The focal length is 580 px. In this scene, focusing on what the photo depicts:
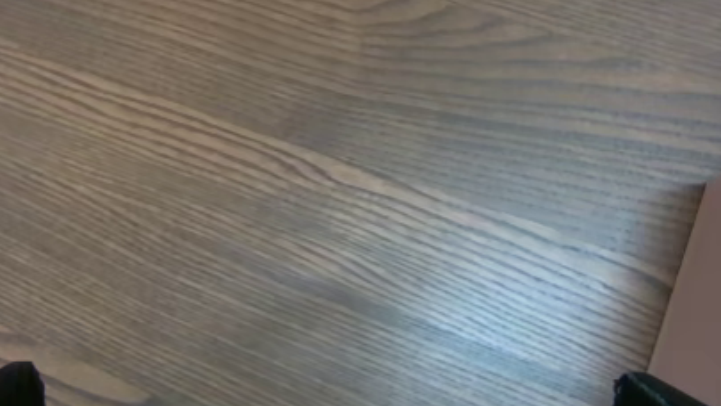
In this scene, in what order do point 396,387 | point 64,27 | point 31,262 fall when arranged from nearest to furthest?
point 396,387
point 31,262
point 64,27

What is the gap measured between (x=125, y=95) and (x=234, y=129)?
7.6cm

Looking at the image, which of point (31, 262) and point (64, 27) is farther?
point (64, 27)

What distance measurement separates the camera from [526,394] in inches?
12.14

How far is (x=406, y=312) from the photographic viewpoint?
12.61 inches

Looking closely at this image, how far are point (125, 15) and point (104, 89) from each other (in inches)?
2.16

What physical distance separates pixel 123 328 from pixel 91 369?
0.028 metres

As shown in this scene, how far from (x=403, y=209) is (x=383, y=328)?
68 millimetres

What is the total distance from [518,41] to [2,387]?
0.339m

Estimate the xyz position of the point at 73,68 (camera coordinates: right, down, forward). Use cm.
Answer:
(-18.7, -8.7, 36.5)

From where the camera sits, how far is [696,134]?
340 mm

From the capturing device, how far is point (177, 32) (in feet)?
1.209

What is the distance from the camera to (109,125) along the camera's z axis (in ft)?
1.160

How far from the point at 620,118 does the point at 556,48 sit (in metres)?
0.057

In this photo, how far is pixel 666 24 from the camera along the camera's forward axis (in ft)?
1.175

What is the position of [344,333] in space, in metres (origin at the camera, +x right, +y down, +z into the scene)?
(-0.009, 0.071, 0.318)

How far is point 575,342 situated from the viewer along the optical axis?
31.4 centimetres

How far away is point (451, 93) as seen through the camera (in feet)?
1.153

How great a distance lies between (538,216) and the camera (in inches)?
13.04

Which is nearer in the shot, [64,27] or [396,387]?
[396,387]

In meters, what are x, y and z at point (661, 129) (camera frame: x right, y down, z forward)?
(0.174, -0.043, 0.342)

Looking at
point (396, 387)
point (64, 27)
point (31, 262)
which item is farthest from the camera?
point (64, 27)
